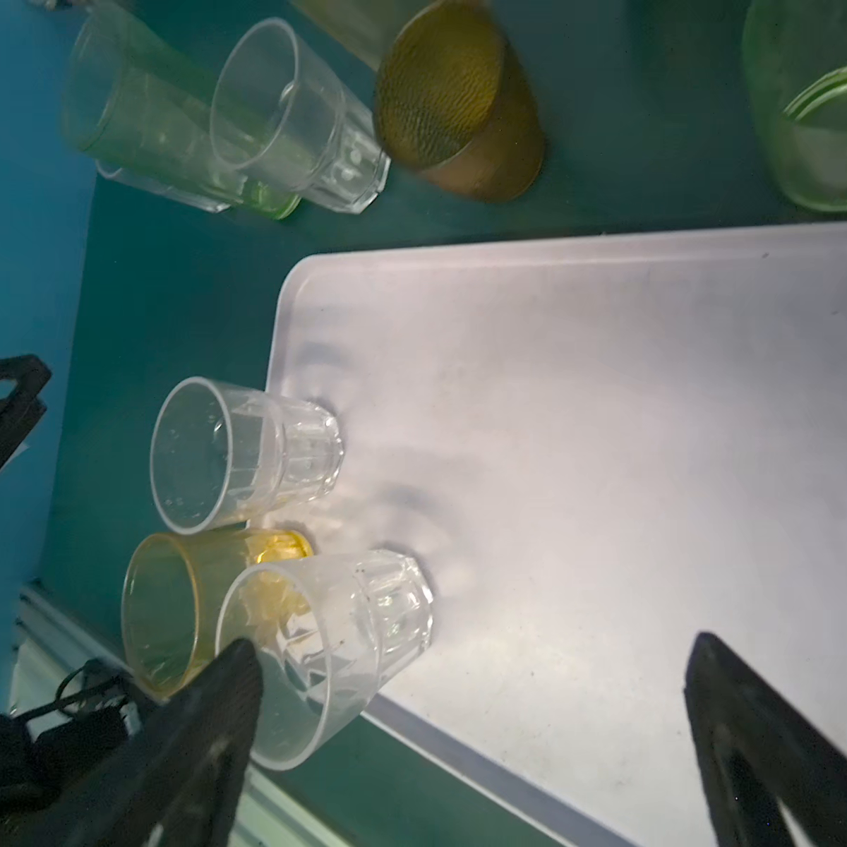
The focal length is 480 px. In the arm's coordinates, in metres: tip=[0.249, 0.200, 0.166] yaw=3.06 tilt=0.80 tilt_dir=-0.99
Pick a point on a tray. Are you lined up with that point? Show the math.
Tray: at (652, 425)
Where the gripper would land if lowered straight down: (640, 560)
Offset right in the picture ≈ 0.008 m
Offset up in the picture ≈ 0.060 m
Picture right, in the arm's axes = (cos(yaw), sin(yaw)) = (cos(3.06), sin(3.06)) = (-0.997, 0.082)
Picture up, in the arm's axes = (-sin(yaw), cos(yaw)) = (-0.082, -0.997)
Move = offset right × picture right + offset up × picture up = 0.008 × (-0.997, 0.082) + 0.060 × (-0.082, -0.997) = (-0.013, -0.059) m
Goal = tip + move = (0.249, 0.200) + (-0.013, -0.059) = (0.236, 0.141) m
Length of the move = √((-0.013)² + (-0.059)²) = 0.060 m
Lined up (within 0.02 m)? 0.060 ≥ 0.02, so no
